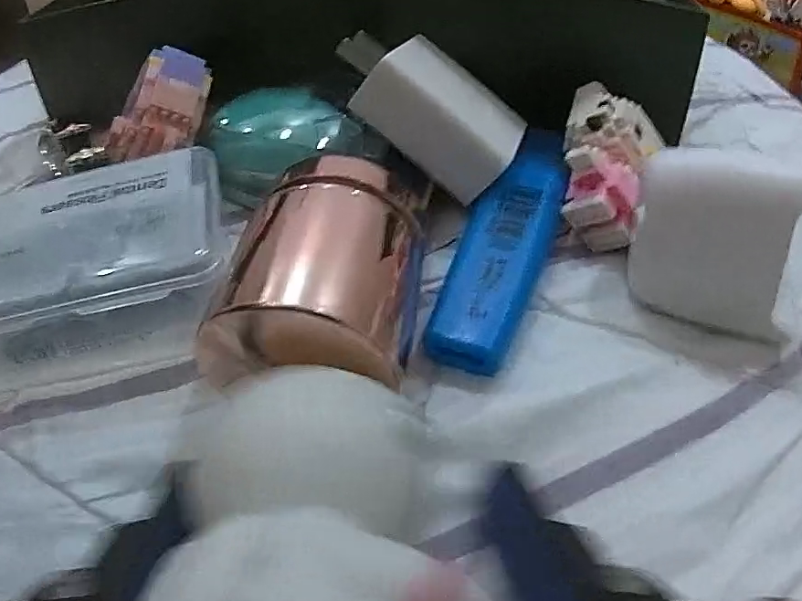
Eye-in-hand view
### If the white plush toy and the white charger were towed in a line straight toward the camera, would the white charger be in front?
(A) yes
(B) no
(B)

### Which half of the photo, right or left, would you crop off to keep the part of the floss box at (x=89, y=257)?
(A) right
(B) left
(A)

